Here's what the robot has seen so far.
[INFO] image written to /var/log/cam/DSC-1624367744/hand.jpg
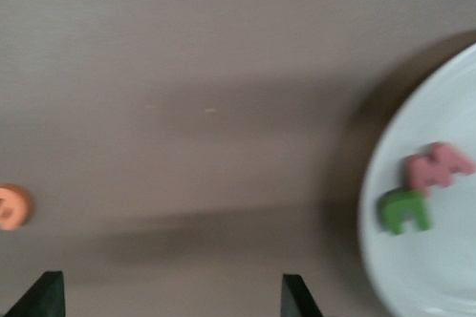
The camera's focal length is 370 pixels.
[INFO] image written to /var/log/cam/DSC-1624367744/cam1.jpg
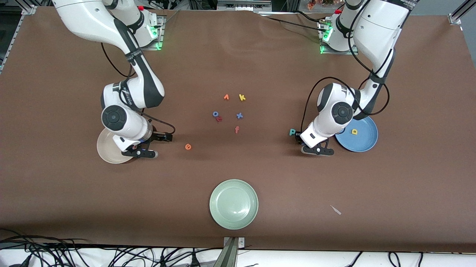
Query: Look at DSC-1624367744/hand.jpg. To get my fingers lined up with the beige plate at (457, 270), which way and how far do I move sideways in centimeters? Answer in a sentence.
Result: The left/right gap between the gripper fingers and the beige plate at (457, 270) measures 17.1 centimetres right.
